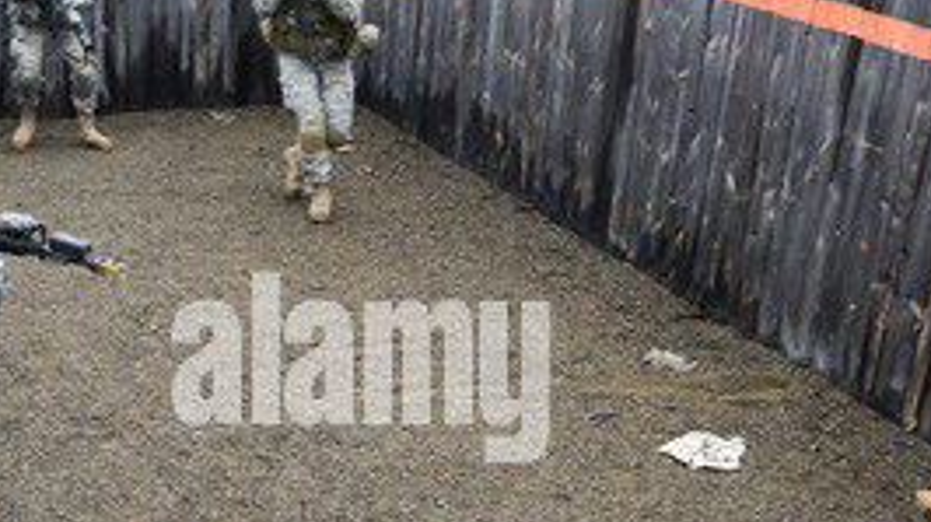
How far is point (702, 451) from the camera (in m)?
6.059
